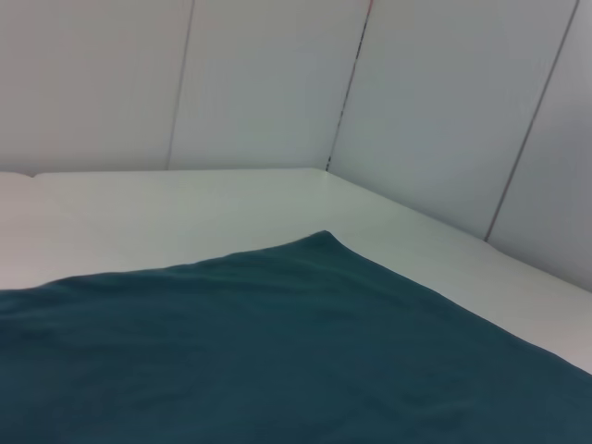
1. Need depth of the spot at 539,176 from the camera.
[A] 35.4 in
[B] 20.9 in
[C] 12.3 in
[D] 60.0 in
A
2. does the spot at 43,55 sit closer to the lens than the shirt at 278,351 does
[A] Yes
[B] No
B
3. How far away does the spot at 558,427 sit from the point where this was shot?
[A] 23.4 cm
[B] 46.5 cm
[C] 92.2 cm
B
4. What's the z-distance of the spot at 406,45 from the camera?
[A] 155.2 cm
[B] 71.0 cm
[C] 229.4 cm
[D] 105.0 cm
D
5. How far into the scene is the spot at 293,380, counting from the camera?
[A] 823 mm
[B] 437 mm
B
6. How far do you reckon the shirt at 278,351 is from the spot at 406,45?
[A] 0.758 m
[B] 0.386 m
A
